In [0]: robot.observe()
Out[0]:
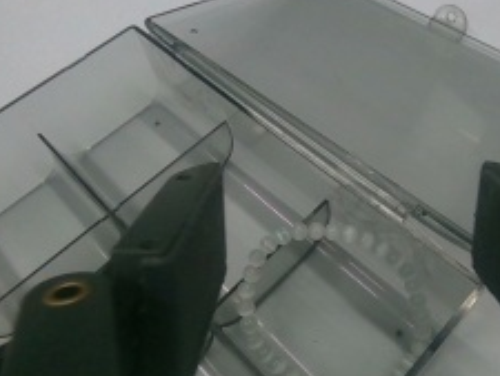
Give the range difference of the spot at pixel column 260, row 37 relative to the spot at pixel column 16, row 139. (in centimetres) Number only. 5.4
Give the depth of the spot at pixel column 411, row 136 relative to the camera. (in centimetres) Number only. 21.4
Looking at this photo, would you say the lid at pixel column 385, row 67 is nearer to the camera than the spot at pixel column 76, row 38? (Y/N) Y
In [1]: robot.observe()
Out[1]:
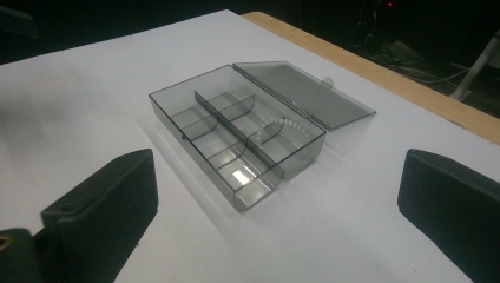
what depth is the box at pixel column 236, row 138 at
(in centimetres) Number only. 31.5
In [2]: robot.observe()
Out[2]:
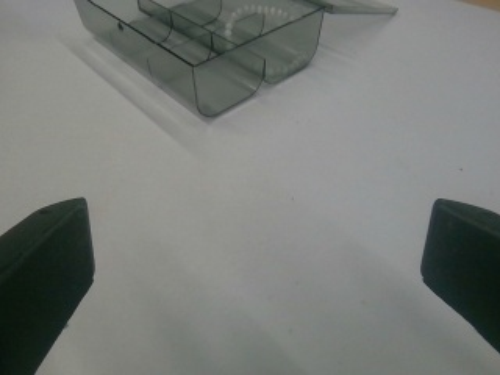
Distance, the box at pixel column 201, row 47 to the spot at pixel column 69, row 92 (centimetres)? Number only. 11.5
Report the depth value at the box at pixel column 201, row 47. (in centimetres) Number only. 28.7
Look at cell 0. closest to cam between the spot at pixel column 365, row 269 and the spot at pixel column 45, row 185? spot at pixel column 365, row 269
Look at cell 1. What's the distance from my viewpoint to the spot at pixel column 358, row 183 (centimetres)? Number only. 28.1
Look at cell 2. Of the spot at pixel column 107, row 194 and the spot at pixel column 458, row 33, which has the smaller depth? spot at pixel column 107, row 194
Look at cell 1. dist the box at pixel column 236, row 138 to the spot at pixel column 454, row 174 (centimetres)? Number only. 25.5
